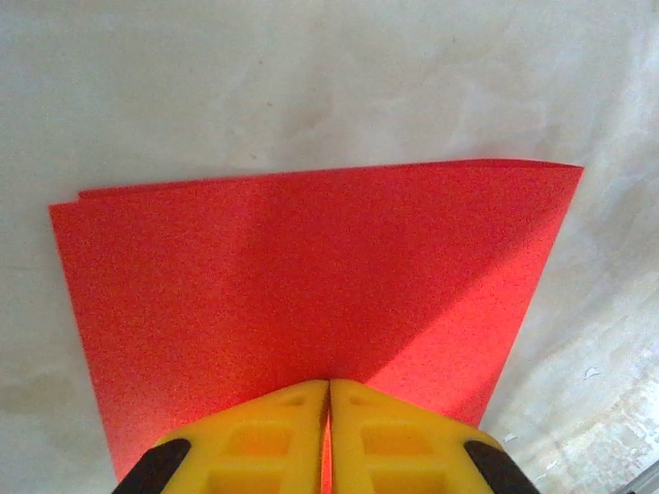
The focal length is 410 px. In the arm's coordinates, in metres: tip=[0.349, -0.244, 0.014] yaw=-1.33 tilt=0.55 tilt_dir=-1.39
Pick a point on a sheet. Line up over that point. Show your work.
Sheet: at (310, 269)
Where the gripper would land: (326, 398)
Gap right in the image ≈ -0.004 m
Gap up in the image ≈ 0.037 m
Image right, in the arm's axes = (cos(yaw), sin(yaw)) = (cos(-1.33), sin(-1.33)) = (0.238, -0.971)
Image up, in the arm's axes = (-sin(yaw), cos(yaw)) = (0.971, 0.238)
Move = gap right × image right + gap up × image up = -0.004 × (0.238, -0.971) + 0.037 × (0.971, 0.238) = (0.035, 0.013) m
Goal = tip + move = (0.349, -0.244) + (0.035, 0.013) = (0.384, -0.231) m
Length of the move = √(0.035² + 0.013²) = 0.037 m
Lined up already (within 0.02 m)? 0.037 ≥ 0.02, so no
